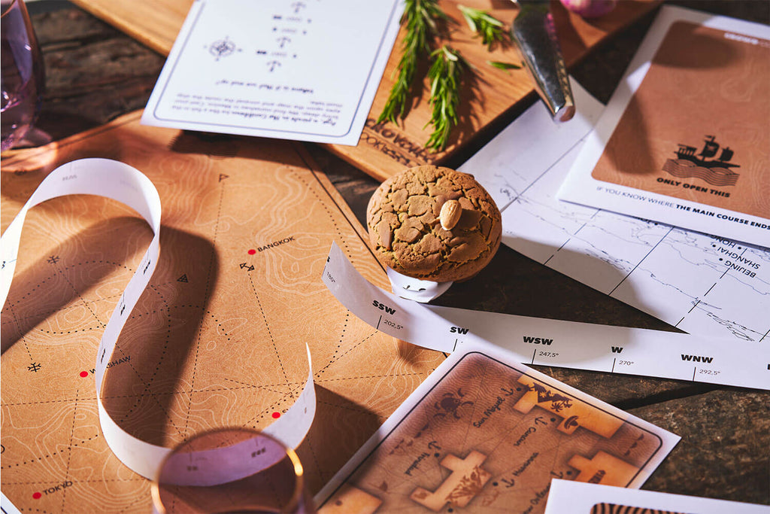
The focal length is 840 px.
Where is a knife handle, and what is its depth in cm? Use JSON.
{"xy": [544, 59], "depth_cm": 48.0}
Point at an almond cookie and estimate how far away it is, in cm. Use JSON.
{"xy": [433, 224], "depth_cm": 39.5}
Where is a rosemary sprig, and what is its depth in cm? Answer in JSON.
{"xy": [444, 94], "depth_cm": 47.5}
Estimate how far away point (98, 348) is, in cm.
40.7
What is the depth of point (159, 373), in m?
0.396
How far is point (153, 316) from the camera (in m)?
0.415
